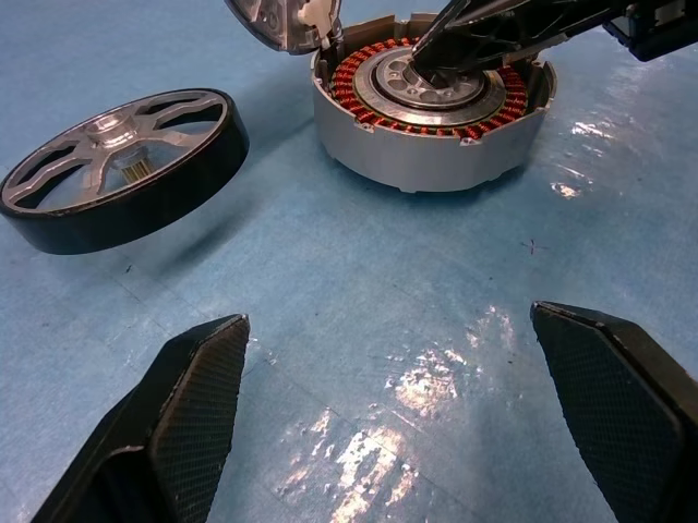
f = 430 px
Tell me the distance from the camera to the rotor seen at (123, 165).
(1) 6.9 cm
(2) 13.6 cm
(3) 1.8 cm
(4) 3.5 cm

2

Tell me the distance from the camera to the housing seen at (432, 147).
(1) 8.6 cm
(2) 5.2 cm
(3) 14.1 cm
(4) 23.0 cm

3

Tell me the distance from the camera to the spot at (242, 464).
(1) 11.1 cm
(2) 3.2 cm
(3) 6.0 cm

1

Tell me the distance from the camera to the spot at (50, 343).
(1) 6.3 cm
(2) 25.9 cm
(3) 12.8 cm

3

Tell me the distance from the camera to the spot at (688, 274).
(1) 58.1 cm
(2) 23.9 cm
(3) 15.3 cm
(4) 37.3 cm

3

